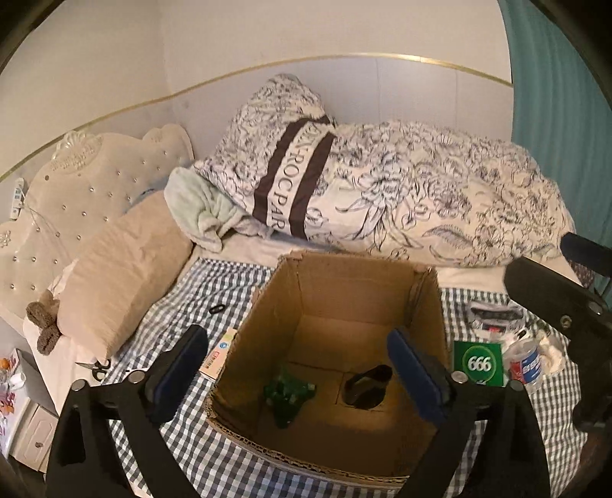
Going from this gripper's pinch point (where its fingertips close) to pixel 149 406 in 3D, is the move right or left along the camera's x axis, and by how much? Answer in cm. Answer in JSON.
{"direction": "left", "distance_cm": 4.9}

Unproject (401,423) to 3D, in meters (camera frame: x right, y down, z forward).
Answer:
(0.149, 0.228, 0.255)

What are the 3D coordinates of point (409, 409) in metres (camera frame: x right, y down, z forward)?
(0.158, 0.207, 0.258)

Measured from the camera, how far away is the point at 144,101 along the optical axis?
3.276 ft

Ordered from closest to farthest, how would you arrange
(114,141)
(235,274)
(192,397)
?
(192,397) < (235,274) < (114,141)

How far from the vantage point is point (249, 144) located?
659 mm

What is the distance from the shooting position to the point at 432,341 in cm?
24.0

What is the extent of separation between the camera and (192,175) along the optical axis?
63.8cm

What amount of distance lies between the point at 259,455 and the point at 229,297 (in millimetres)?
366

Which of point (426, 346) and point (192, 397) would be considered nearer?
point (426, 346)

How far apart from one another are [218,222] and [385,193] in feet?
1.45

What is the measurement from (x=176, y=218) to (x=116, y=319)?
335 mm

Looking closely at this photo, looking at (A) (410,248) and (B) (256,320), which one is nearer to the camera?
(B) (256,320)

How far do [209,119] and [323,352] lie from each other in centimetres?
150.0

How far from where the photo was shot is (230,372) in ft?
0.74

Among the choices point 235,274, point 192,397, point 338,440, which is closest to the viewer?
point 338,440

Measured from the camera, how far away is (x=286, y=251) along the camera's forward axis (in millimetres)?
618

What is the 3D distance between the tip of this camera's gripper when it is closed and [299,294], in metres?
0.27

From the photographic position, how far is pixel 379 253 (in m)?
0.49

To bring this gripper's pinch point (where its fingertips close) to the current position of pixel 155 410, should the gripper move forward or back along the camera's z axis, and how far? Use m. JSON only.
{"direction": "back", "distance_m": 0.074}

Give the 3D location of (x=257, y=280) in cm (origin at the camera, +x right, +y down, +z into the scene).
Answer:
(-8.8, 4.1, 52.2)

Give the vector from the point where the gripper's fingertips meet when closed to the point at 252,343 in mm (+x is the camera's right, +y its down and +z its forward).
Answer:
(-54, 64, 142)

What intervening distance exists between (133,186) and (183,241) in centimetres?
80.3

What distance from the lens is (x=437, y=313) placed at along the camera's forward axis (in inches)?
9.53

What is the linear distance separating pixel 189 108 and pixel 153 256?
4.225 ft

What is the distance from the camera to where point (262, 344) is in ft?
0.97
